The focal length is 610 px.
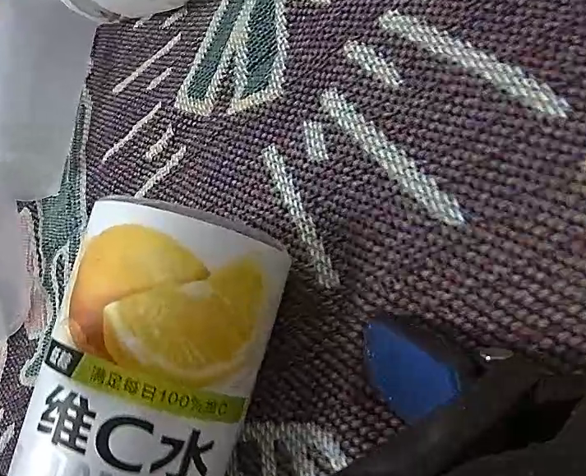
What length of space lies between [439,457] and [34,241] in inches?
12.91

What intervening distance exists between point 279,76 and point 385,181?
2.96 inches

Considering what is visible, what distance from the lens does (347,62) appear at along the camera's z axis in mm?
202

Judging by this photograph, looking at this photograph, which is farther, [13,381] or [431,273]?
[13,381]

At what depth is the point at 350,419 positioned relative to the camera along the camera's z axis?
0.520 feet

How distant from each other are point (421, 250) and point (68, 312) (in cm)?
9.5

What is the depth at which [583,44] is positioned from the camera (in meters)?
0.138

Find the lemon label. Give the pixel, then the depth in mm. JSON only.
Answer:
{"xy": [152, 351], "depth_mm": 149}

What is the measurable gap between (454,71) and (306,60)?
0.226ft

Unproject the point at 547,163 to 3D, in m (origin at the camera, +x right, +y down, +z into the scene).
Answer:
(0.062, -0.016, 0.139)

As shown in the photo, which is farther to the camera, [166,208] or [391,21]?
[391,21]

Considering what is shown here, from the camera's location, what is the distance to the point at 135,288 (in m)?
0.151

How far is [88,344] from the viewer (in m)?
0.149

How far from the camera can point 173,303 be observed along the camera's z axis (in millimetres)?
151

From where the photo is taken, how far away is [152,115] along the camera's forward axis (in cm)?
29.1

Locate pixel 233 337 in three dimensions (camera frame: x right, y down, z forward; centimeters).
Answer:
(-1.5, 2.6, 15.8)

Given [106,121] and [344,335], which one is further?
[106,121]

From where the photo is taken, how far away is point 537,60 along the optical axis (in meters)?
0.148
